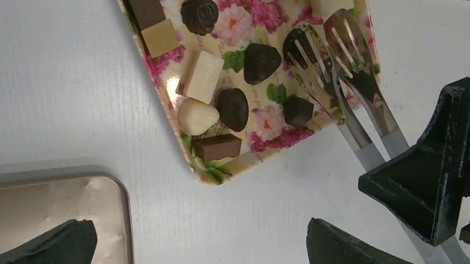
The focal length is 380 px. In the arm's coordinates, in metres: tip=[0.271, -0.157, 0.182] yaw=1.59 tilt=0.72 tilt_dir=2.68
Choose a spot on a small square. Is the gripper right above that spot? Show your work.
Small square: at (144, 1)
Where the gripper would land: (124, 153)
Offset right in the picture ≈ 0.015 m
Offset up in the picture ≈ 0.110 m
Picture right, in the arm's axes = (cos(yaw), sin(yaw)) = (cos(1.59), sin(1.59)) = (-0.019, 1.000)
Picture up, in the arm's axes = (-sin(yaw), cos(yaw)) = (-1.000, -0.019)
Move = offset right × picture right + offset up × picture up = 0.015 × (-0.019, 1.000) + 0.110 × (-1.000, -0.019) = (-0.110, 0.013) m
Goal = tip + move = (0.271, -0.157) + (-0.110, 0.013) = (0.161, -0.144) m
Distance to move = √((-0.110)² + 0.013²) = 0.111 m
Lined up (within 0.02 m)? 0.111 ≥ 0.02, so no
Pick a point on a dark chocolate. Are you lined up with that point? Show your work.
Dark chocolate: at (232, 106)
Where the gripper would land: (124, 153)
Offset right in the picture ≈ 0.086 m
Offset up in the picture ≈ 0.036 m
Picture right, in the arm's axes = (cos(yaw), sin(yaw)) = (cos(1.59), sin(1.59)) = (-0.019, 1.000)
Picture up, in the arm's axes = (-sin(yaw), cos(yaw)) = (-1.000, -0.019)
Move = offset right × picture right + offset up × picture up = 0.086 × (-0.019, 1.000) + 0.036 × (-1.000, -0.019) = (-0.038, 0.085) m
Goal = tip + move = (0.271, -0.157) + (-0.038, 0.085) = (0.233, -0.072) m
Distance to move = √((-0.038)² + 0.085²) = 0.093 m
Lined up (within 0.02 m)? 0.093 ≥ 0.02, so no
